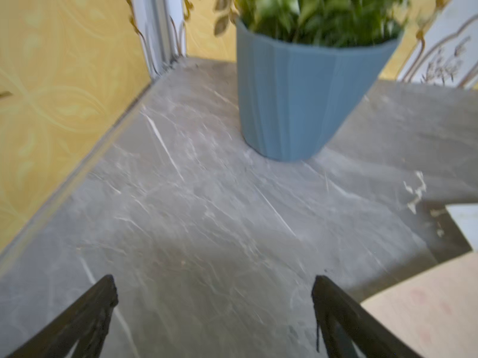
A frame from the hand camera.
How far forward along the gripper's pointing direction does the blue potted plant located at (x=292, y=93) sit relative to the gripper's fingertips? Use centimeters. 10.5 centimeters
Which way must you shift to be aligned with the blue potted plant located at (x=292, y=93): left or right? right
